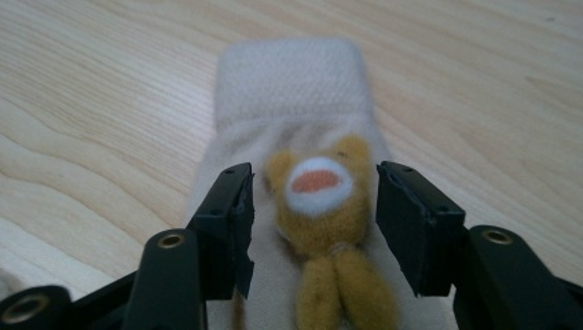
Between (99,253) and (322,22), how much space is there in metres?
0.170

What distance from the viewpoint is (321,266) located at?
0.301ft

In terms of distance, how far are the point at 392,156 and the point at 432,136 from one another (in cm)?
2.5

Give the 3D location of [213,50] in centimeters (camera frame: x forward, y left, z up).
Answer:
(17.0, 4.4, 6.5)

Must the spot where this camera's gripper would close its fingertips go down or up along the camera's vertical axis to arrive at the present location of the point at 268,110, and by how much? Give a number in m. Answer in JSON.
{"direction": "up", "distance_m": 0.033}

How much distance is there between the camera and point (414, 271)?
7.4 centimetres

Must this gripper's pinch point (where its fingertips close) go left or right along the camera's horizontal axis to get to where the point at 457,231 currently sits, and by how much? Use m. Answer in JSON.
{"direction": "right", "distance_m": 0.029}

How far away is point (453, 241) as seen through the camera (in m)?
0.068

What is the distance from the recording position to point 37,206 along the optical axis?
0.127m

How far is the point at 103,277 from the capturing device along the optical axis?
0.116m

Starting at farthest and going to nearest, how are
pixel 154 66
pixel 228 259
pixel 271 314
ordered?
pixel 154 66
pixel 271 314
pixel 228 259

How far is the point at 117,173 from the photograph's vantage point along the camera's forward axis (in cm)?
13.5

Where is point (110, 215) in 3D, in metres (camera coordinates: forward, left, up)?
(0.127, 0.077, -0.022)

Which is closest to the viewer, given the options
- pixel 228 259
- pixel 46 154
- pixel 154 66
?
pixel 228 259

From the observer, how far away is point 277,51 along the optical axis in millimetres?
159

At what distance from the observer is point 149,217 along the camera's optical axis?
0.127m

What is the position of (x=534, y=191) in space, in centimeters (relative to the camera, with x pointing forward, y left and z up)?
(14.2, -11.6, -1.3)

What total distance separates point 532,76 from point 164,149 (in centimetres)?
20.9

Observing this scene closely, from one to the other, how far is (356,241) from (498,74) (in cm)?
14.8

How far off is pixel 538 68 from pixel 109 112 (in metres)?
0.242

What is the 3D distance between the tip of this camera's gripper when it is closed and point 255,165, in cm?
2.6

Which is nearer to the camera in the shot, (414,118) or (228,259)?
(228,259)

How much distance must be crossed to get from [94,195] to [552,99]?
24.1 centimetres

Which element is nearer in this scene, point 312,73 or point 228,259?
point 228,259

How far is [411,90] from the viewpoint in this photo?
0.541 feet

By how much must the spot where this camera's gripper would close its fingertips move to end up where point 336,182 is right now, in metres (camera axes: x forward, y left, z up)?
(-0.008, -0.007, 0.000)

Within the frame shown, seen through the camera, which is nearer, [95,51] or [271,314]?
[271,314]
